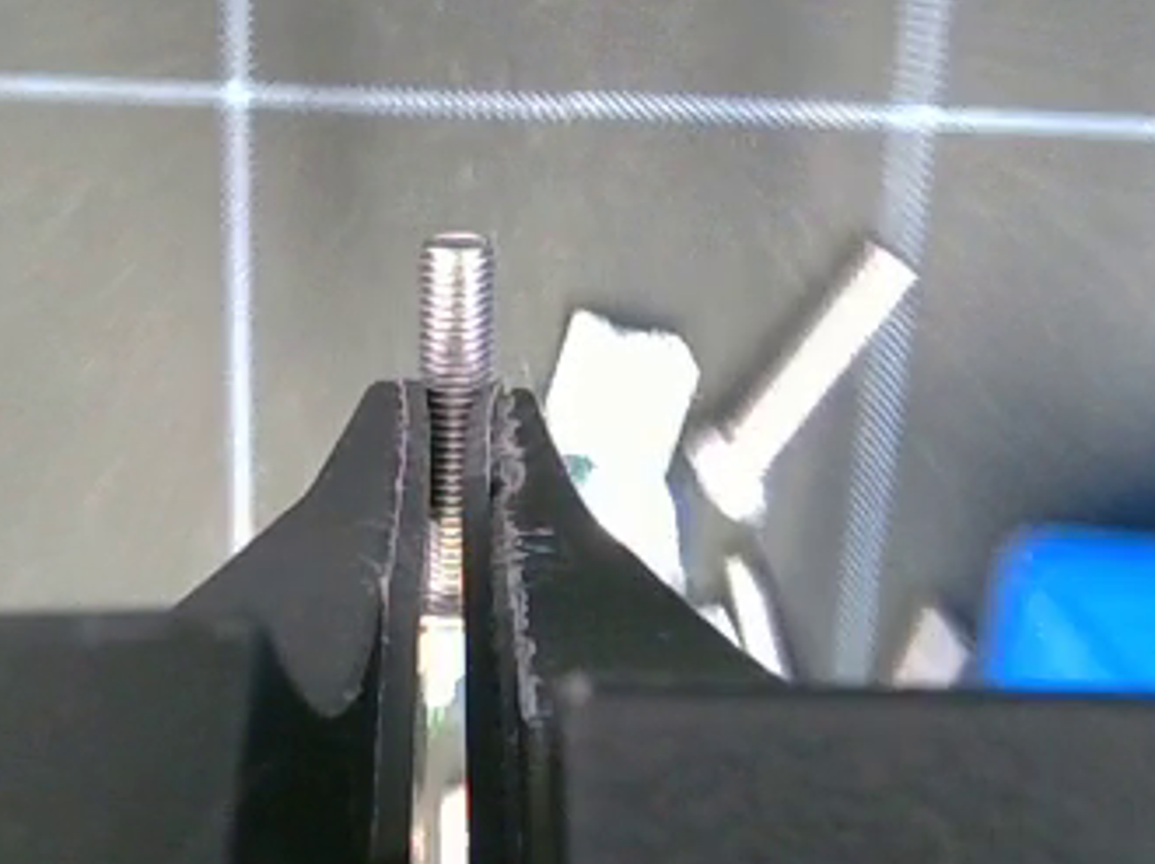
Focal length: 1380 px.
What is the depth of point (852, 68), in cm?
22.3
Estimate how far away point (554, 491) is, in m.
0.11
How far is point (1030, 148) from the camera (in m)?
0.23
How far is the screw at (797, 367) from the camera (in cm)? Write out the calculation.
Physical span ≈ 5.3 cm
Endpoints: (710, 501), (877, 247)
Span in pixels = √((877 − 710)² + (501 − 247)²) = 304 px
Distance from the camera = focal length × physical span ÷ span in pixels = 1380 × 5.3 ÷ 304 = 24.1 cm
